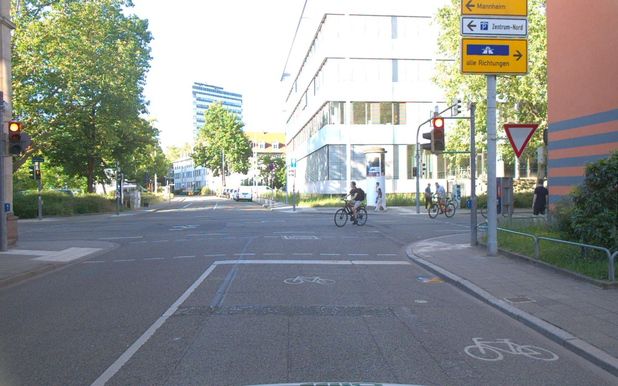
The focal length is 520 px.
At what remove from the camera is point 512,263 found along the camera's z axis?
10.3m

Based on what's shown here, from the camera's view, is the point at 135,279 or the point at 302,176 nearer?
the point at 135,279

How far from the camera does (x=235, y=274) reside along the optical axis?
31.2 ft

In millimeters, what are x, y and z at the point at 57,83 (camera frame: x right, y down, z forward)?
(-15819, -6245, 32074)

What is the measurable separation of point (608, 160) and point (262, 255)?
7.37 meters

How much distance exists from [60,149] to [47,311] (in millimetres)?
40469

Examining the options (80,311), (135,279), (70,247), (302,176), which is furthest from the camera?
(302,176)

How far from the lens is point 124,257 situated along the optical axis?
1285 cm

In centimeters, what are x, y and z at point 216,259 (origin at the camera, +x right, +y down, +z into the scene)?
(-217, 149, 1162)

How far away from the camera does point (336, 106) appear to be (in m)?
48.1

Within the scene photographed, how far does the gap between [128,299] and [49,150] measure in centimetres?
3325

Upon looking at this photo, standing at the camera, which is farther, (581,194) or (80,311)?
(581,194)

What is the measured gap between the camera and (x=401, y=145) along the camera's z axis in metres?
48.0

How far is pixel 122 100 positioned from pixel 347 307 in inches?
1164

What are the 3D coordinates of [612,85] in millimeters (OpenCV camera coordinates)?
(8224, -2748, 14352)

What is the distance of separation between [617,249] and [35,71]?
2941 cm

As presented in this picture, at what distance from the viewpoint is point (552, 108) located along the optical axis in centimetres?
1711

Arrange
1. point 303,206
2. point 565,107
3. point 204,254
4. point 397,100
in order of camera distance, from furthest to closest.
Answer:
point 397,100
point 303,206
point 565,107
point 204,254

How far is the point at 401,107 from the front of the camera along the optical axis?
48114mm

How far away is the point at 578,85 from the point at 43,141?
29384mm

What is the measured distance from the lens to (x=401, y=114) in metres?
48.1

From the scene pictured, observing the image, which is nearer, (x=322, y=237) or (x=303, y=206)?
(x=322, y=237)

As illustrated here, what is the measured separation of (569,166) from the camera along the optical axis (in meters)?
16.3
